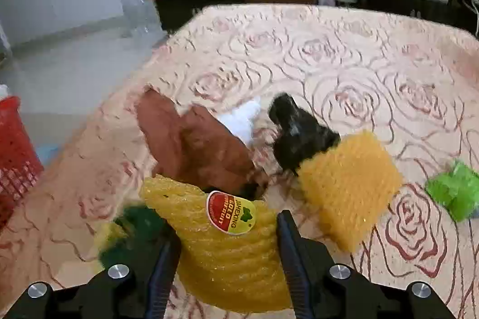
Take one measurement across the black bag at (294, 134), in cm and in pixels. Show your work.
Actual span ≈ 4.6 cm
Edges: (276, 159), (311, 114)
Span in the image = √((311 − 276)² + (159 − 114)²) = 57 px
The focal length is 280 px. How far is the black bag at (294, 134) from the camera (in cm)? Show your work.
Depth = focal length × actual span ÷ span in the image = 280 × 4.6 ÷ 57 = 22.6 cm
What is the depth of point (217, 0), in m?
1.305
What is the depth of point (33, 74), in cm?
177.2
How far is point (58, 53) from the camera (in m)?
1.949
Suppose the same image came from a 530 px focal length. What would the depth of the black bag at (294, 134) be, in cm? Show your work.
Depth = focal length × actual span ÷ span in the image = 530 × 4.6 ÷ 57 = 42.8 cm
